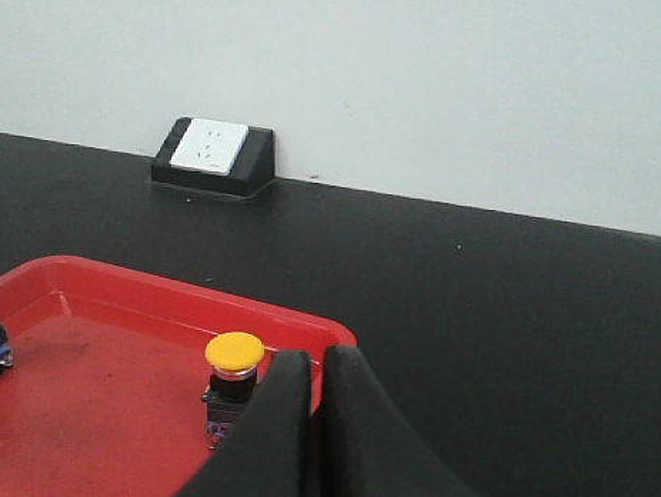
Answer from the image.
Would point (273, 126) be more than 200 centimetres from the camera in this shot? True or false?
false
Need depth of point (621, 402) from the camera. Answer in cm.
around 56.2 centimetres
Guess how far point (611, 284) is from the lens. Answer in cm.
around 73.7 centimetres
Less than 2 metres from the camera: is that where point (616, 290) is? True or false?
true
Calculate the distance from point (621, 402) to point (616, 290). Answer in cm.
around 19.3 centimetres
